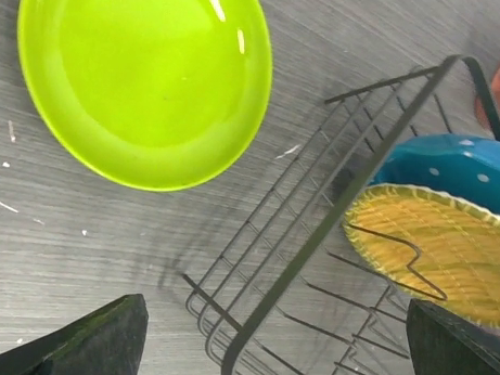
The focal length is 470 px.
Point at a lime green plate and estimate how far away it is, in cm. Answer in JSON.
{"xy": [146, 61], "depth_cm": 27.4}
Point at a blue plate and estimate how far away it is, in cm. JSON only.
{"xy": [473, 168], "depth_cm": 29.6}
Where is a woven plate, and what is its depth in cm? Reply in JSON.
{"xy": [498, 274], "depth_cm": 34.5}
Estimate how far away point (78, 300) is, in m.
0.289
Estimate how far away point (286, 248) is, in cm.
38.1
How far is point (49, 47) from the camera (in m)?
0.238
